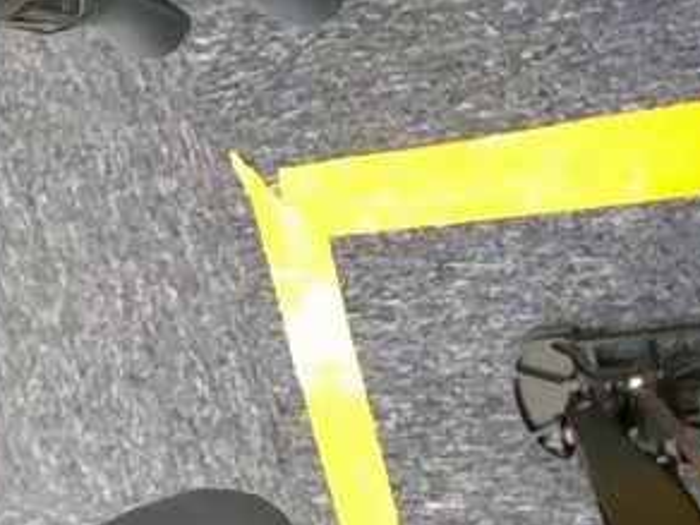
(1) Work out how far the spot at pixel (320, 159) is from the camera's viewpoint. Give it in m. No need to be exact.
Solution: Approx. 0.80m.
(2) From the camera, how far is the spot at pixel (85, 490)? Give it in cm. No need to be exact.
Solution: Approx. 108cm.
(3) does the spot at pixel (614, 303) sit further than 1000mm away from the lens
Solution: No.
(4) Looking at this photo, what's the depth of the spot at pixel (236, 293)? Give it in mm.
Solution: Approx. 886mm.
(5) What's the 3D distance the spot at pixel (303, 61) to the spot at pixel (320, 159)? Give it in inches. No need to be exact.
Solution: Approx. 3in.
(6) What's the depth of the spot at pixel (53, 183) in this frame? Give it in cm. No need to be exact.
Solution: Approx. 95cm.
